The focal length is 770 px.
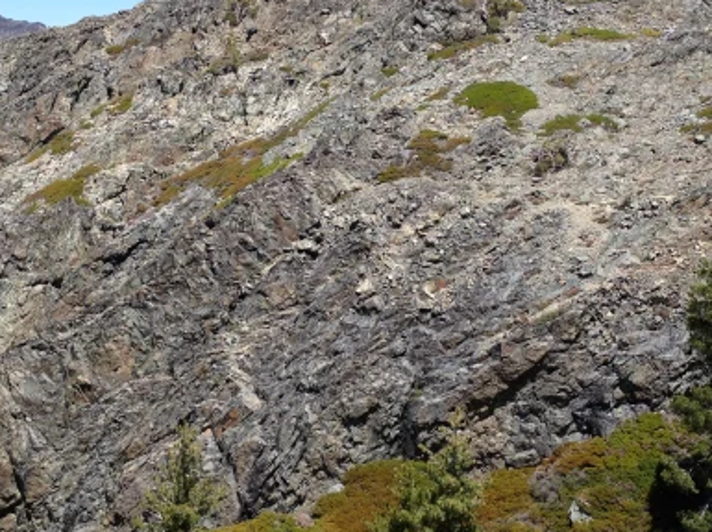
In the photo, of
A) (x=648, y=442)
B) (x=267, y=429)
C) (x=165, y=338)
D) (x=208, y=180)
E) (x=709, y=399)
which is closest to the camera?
(x=709, y=399)

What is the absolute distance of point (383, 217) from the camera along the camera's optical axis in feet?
181

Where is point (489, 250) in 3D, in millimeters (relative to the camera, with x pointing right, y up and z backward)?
(8663, 1114, -49984)

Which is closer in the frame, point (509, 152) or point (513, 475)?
point (513, 475)

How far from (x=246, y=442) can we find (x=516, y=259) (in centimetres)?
2018

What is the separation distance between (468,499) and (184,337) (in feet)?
101

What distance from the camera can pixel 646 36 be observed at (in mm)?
75262

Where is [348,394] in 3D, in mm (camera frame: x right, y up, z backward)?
(-418, -7583, -47348)

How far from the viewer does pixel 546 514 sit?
3768cm

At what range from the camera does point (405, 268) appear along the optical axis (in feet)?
169

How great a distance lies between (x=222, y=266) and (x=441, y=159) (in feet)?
60.9

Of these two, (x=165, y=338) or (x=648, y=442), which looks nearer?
(x=648, y=442)

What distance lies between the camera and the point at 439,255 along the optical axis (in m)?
51.6

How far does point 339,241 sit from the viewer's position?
55859 mm

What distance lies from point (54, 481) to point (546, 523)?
3500cm

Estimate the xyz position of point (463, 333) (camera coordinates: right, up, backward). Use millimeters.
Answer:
(6384, -3888, -46219)

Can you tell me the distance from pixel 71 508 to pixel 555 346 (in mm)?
33669

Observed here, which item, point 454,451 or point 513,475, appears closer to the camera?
point 454,451

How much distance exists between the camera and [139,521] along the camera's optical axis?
38.6 metres

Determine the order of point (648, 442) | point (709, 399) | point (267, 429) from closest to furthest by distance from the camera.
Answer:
1. point (709, 399)
2. point (648, 442)
3. point (267, 429)

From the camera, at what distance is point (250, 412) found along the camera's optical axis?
5025 cm

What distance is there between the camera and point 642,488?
36384 mm

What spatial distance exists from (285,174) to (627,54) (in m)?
34.8
